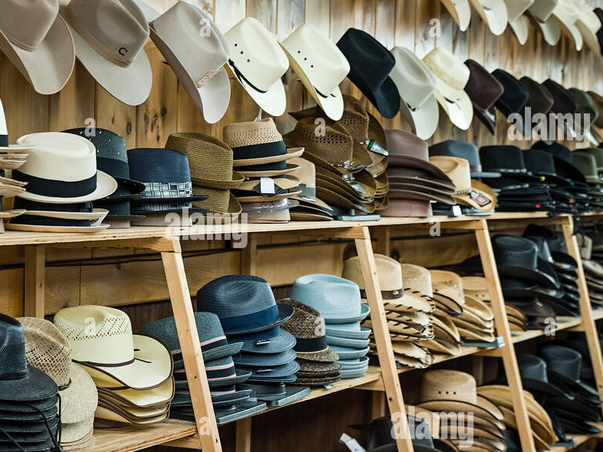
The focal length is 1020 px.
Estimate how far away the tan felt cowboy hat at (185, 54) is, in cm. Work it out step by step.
Edge pixels: (157, 16), (223, 116)
Actual span ≈ 33.9 cm
Span in pixels = √((223 − 157)² + (116 − 16)²) = 120 px
Depth = focal length × actual span ÷ span in pixels = 1020 × 33.9 ÷ 120 = 288.1 cm
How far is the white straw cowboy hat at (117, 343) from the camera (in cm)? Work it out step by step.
Edge pixels: (55, 313), (171, 374)
Actual span ≈ 33.0 cm
Span in pixels = √((171 − 55)² + (374 − 313)²) = 131 px
Depth = focal length × actual span ÷ span in pixels = 1020 × 33.0 ÷ 131 = 256.9 cm
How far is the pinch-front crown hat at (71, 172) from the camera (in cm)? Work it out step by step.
Edge pixels: (16, 176), (112, 176)
Actual span ≈ 22.3 cm
Span in pixels = 112 − 16 = 96 px
Depth = focal length × actual span ÷ span in pixels = 1020 × 22.3 ÷ 96 = 236.9 cm
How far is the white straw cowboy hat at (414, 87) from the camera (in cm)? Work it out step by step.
Edge pixels: (398, 46), (426, 140)
Actual span ≈ 39.1 cm
Span in pixels = √((426 − 398)² + (140 − 46)²) = 98 px
Depth = focal length × actual span ÷ span in pixels = 1020 × 39.1 ÷ 98 = 407.0 cm
